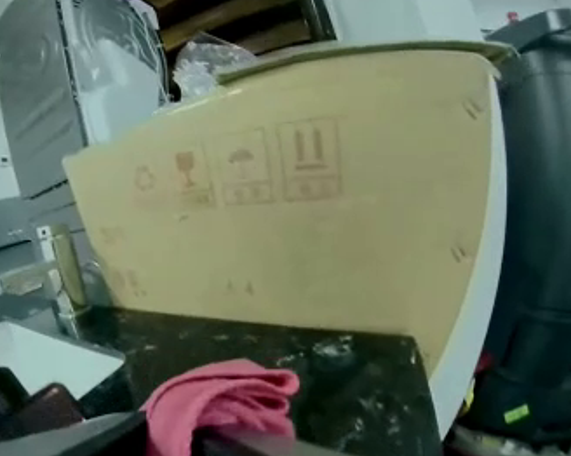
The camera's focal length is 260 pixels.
Q: Compared with point x=26, y=213, is the crumpled pink cloth at x=209, y=401 farther from the camera? True or false?
A: False.
Q: Judging from the image, how far is point x=26, y=213 from the crumpled pink cloth at x=209, y=401 (inches)? Reply in plain English.
A: A string stretched from point x=26, y=213 to the crumpled pink cloth at x=209, y=401 would measure 45.6 in.
Q: For my depth test, please say which of point x=214, y=194 and point x=389, y=371 is the farther object. Reply in plain English.
A: Depth comparison of point x=214, y=194 and point x=389, y=371: the farther is point x=214, y=194.
Q: what depth is point x=349, y=303 at
(Unit: inches) Reply in plain English.
A: From the lens, point x=349, y=303 is about 11.3 in away.
Q: distance from camera to point x=176, y=298 (inches)? Reply in plain English.
A: The distance between the camera and point x=176, y=298 comes out to 13.1 in.
